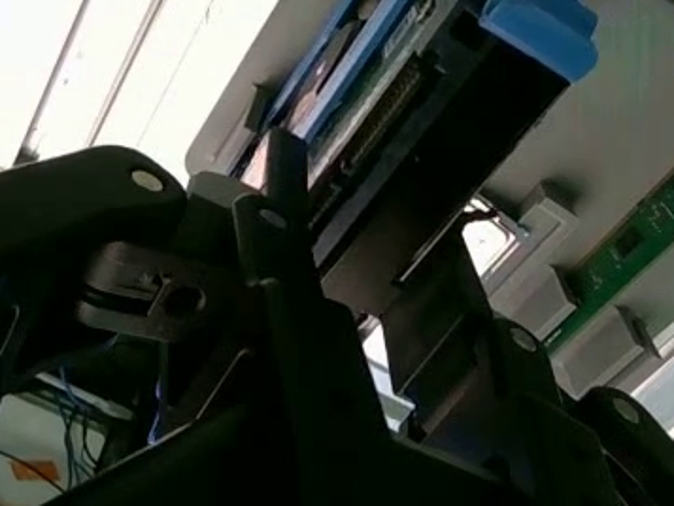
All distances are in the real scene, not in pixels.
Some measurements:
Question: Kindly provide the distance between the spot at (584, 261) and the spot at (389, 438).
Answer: 9.3 in

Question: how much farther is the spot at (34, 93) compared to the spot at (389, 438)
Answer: 7.7 in

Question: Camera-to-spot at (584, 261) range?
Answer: 11.8 in

